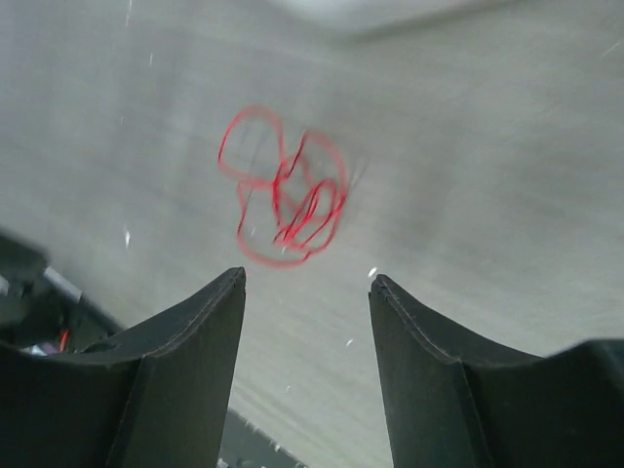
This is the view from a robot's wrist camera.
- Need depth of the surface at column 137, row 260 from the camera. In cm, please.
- about 41.1 cm
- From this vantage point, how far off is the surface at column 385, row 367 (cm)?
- about 12.0 cm
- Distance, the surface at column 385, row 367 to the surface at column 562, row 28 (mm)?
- about 240 mm
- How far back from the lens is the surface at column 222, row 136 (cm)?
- about 34.9 cm
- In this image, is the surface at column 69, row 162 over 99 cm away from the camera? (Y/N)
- N
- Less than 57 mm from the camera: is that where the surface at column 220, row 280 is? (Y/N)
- N
